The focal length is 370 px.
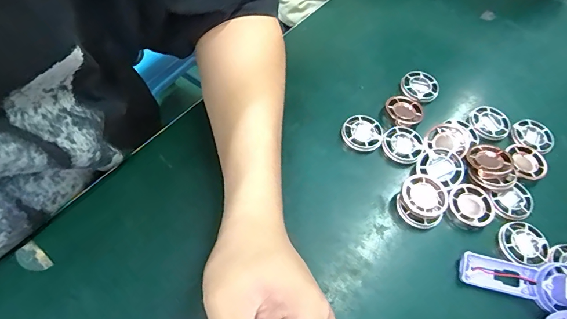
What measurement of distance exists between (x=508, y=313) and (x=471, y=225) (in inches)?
2.79

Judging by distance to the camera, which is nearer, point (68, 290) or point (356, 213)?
point (68, 290)

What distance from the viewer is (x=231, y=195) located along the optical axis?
0.883 feet

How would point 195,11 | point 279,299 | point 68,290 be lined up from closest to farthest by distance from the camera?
1. point 279,299
2. point 68,290
3. point 195,11

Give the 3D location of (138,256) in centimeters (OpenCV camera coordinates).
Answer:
(-11.3, 7.6, 29.2)

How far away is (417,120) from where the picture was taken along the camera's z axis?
37.7cm

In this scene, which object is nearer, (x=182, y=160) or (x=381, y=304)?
(x=381, y=304)

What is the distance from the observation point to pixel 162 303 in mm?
277

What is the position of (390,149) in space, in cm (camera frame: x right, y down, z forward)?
(10.2, -1.0, 35.5)

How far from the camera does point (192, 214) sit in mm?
319

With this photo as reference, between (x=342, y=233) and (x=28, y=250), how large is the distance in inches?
9.69

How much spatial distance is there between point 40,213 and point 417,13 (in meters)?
0.48

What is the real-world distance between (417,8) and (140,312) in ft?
1.57

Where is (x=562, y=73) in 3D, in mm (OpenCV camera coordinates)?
(329, -101, 441)

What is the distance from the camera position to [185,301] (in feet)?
0.92

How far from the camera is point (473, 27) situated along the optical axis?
48.4cm

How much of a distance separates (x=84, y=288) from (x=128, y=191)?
84 millimetres

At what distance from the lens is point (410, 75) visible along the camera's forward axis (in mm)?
409

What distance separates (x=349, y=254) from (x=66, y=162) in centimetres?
21.8

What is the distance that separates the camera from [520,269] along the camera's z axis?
0.975ft

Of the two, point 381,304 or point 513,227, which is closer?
point 381,304

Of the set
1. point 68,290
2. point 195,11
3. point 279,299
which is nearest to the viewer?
point 279,299

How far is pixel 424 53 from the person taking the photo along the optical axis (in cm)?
45.4
